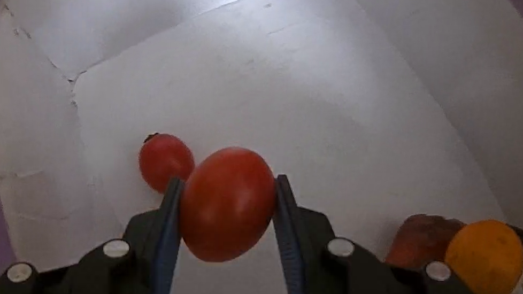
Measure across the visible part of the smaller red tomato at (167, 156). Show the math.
Physical size ≈ 3.2 cm
Edge pixels: (140, 173), (187, 145)
Apparent size = √((187 - 140)² + (173 - 145)²) = 55 px
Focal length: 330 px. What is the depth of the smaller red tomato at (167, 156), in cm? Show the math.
Depth = focal length · physical size / apparent size = 330 · 3.2 / 55 = 19.2 cm
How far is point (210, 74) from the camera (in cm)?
22.9
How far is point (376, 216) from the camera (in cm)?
18.8
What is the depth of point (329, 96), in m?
0.221
